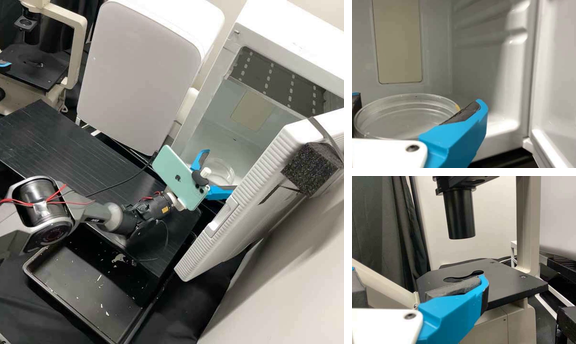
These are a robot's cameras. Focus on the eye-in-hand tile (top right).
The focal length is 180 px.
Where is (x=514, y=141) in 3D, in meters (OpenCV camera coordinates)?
(0.069, 0.079, 0.240)

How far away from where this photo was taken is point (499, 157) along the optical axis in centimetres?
23.7

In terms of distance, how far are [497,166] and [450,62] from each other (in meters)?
0.283

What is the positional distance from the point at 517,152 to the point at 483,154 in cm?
5.3

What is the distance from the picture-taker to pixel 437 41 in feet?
1.414

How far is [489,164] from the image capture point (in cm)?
23.1

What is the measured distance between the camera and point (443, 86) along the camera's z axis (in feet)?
1.501

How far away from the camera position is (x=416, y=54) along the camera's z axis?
0.415 metres

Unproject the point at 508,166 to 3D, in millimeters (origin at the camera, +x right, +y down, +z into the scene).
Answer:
(60, 111, 235)

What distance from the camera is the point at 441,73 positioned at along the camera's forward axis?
0.449 meters

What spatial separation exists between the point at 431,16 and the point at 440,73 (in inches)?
5.29

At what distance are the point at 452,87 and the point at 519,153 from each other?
10.20 inches

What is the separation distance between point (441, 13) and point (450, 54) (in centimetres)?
9.6

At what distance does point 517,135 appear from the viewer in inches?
9.43

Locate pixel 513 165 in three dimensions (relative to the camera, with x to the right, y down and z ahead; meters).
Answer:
(0.067, 0.110, 0.237)

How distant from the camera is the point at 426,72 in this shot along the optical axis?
435 millimetres

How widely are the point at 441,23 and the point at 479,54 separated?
15.5 cm

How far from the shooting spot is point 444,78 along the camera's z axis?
454 millimetres
